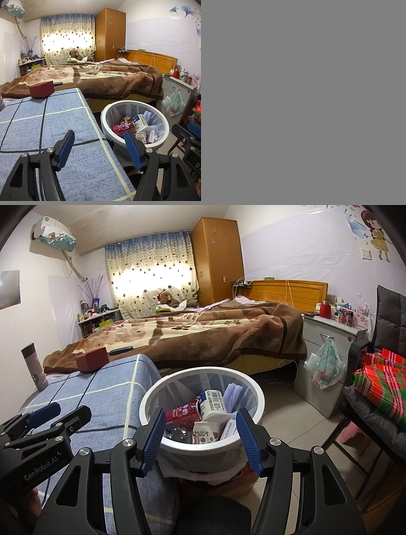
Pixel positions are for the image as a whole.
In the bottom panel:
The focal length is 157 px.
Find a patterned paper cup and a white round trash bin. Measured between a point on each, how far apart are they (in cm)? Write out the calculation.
Patterned paper cup: at (204, 433), depth ≈ 26.4 cm
White round trash bin: at (152, 397), depth ≈ 32.1 cm
Gap across the image ≈ 12.2 cm
Depth gap = 32.1 - 26.4 = 5.7 cm
Total distance = √(gap across the image² + depth gap²) = √(12.2² + 5.7²) = 13.5 cm
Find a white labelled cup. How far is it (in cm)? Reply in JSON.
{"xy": [213, 405], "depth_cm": 28.8}
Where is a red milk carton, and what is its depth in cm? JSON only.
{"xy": [181, 413], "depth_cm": 30.9}
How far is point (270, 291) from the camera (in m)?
1.403
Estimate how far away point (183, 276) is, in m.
2.376
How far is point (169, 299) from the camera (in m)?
2.402
